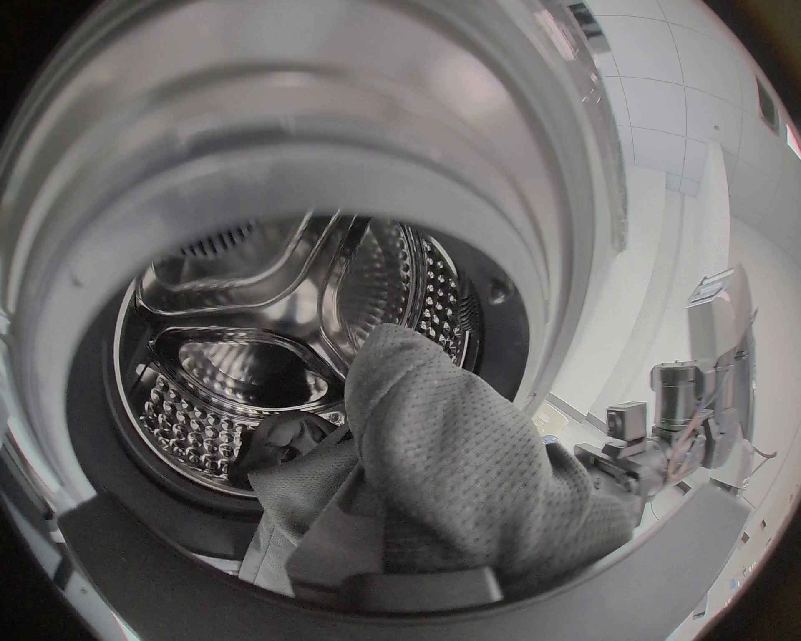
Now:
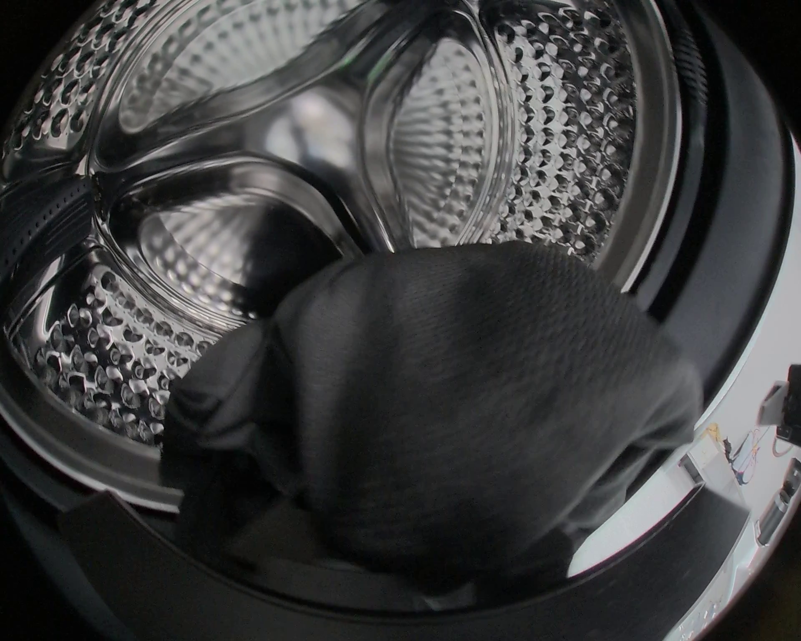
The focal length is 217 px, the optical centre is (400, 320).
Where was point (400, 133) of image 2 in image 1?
[341, 299]
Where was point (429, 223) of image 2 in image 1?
[366, 338]
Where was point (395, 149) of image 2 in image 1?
[338, 309]
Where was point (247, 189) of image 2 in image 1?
[255, 337]
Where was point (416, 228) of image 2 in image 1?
[357, 344]
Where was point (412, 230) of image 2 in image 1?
[354, 346]
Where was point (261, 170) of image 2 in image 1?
[263, 329]
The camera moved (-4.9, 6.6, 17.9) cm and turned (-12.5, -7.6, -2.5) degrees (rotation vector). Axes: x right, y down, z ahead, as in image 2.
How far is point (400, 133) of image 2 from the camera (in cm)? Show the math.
In image 1: (341, 299)
Lens distortion: too large to triangulate
Depth ≈ 17.1 cm
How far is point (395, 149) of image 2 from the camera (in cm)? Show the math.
In image 1: (338, 309)
Lens distortion: too large to triangulate
Depth ≈ 17.9 cm
